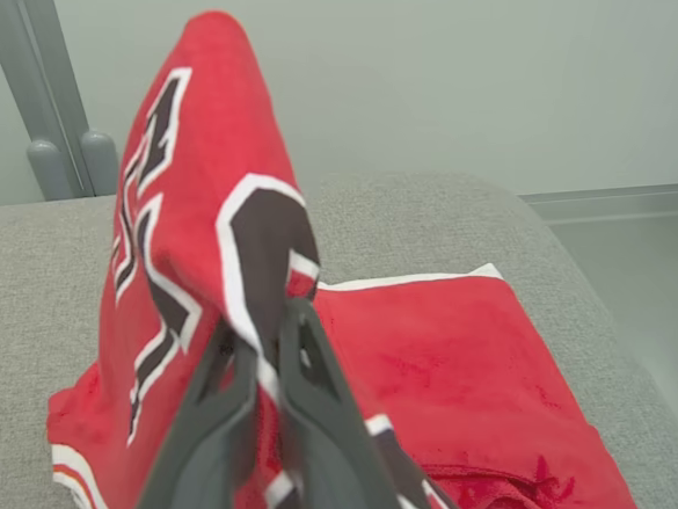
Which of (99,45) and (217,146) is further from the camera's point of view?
(99,45)

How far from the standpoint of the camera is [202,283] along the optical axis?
0.10m

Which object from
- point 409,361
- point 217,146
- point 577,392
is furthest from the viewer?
point 577,392

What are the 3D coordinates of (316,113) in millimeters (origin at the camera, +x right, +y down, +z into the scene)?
(-28, -178, 728)

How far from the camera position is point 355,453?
0.07m

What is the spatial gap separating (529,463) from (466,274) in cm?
17.0

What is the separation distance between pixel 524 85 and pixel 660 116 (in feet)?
0.76

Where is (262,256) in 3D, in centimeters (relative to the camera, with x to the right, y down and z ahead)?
(-1.4, 0.0, 10.2)

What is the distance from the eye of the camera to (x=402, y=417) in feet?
0.85

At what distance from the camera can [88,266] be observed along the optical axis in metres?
0.37

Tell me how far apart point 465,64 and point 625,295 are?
427 mm

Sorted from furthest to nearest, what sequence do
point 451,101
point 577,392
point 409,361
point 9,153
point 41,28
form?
point 451,101 → point 9,153 → point 41,28 → point 577,392 → point 409,361

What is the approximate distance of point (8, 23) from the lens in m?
0.55

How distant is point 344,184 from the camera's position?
479mm

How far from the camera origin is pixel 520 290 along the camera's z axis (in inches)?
15.93

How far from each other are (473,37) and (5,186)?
23.88 inches

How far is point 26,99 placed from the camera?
0.62m

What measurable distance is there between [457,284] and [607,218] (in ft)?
2.46

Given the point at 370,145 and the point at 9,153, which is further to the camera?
the point at 370,145

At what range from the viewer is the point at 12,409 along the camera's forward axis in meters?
0.29

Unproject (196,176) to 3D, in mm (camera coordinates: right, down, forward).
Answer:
(-27, -15, 106)

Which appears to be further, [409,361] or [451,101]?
[451,101]

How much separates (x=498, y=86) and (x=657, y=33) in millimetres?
198
